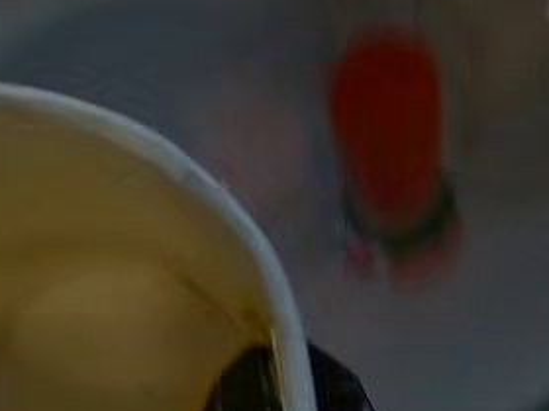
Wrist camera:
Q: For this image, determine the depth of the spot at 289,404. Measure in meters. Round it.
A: 0.08 m
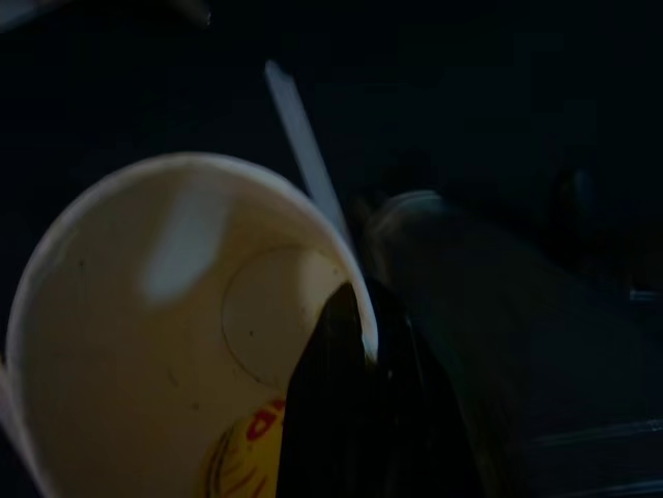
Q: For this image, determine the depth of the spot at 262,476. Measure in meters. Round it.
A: 0.10 m
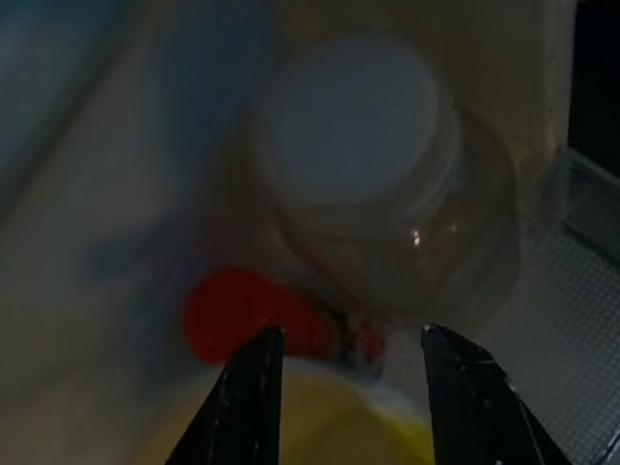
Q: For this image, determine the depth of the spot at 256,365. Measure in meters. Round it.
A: 0.09 m
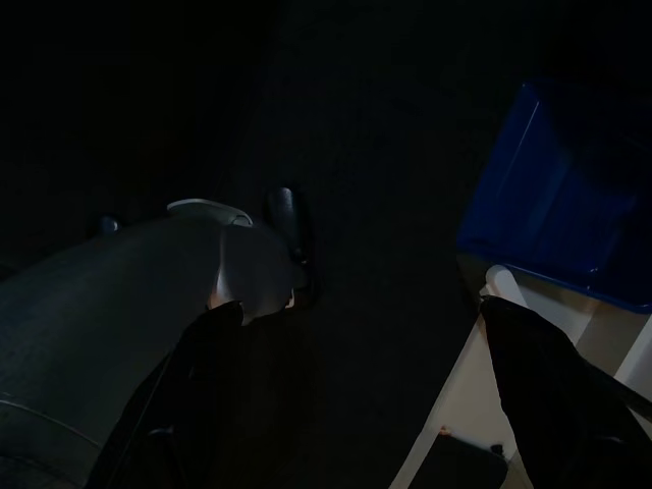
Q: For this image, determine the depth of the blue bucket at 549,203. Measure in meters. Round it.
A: 0.58 m
